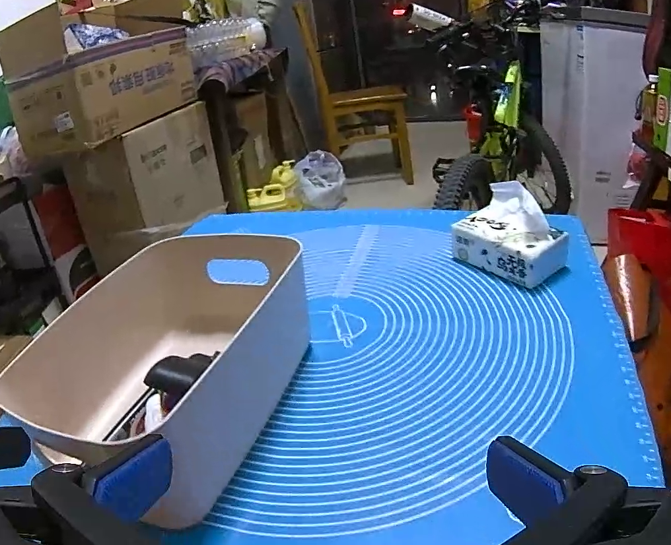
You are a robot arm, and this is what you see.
Note to self: check how much farther pixel x=314, y=204 is from the camera than pixel x=300, y=267. (in centimetres) Return JSON.
Answer:
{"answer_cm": 158.3}
Please tell me the depth of pixel x=13, y=190 as seen from the camera. (in centimetres) Return JSON.
Answer:
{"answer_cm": 105.9}
Give the 3D distance separating pixel x=13, y=190 and pixel x=296, y=75. (in centimetres) Return JSON.
Answer:
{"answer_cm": 157.4}
Relative to the camera, is pixel x=263, y=448 farther off than pixel x=317, y=208? Return JSON.
Answer:
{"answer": false}
I'm wondering how far pixel x=144, y=207 is from pixel x=300, y=267. (in centimetres) Return JSON.
Answer:
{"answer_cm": 86.1}
How much distance separates the camera from pixel x=296, y=75 in centimetres? Return JSON.
Answer:
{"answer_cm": 229.8}
What's the depth to pixel x=144, y=207 in centimetres? Return JSON.
Answer:
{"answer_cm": 118.4}
Between pixel x=263, y=448 and pixel x=317, y=208, how far is it in centimetres? Return JSON.
Answer:
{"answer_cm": 170.9}
